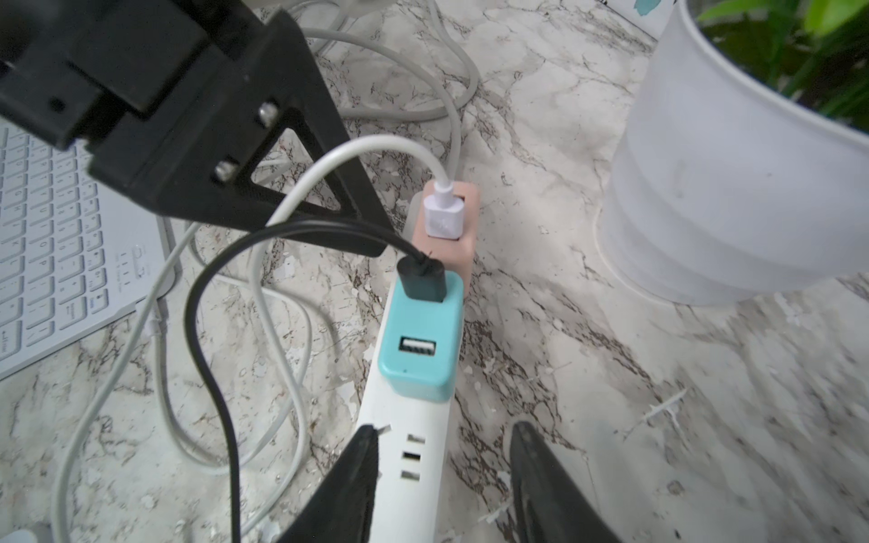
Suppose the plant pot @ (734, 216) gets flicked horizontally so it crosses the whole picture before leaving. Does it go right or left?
Left
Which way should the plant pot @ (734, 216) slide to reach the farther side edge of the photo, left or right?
Left
